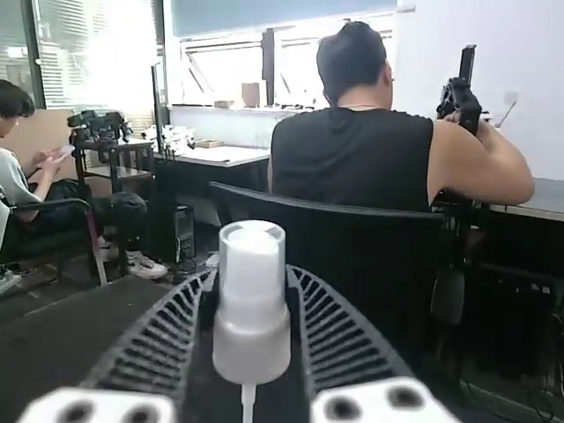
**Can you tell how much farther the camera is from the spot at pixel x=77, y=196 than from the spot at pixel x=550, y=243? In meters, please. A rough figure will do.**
0.8m

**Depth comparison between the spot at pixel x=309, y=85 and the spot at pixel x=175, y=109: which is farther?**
The spot at pixel x=175, y=109

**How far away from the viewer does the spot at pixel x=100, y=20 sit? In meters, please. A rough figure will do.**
2.6m

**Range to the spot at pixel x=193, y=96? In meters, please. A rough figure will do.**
3.0m

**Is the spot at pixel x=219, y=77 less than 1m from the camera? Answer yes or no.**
No

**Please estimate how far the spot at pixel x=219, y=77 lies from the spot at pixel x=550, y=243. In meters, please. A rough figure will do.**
2.2m

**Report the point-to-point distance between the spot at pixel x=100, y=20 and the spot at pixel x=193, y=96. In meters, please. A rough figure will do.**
0.8m

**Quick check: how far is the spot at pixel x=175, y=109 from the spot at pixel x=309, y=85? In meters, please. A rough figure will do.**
1.0m

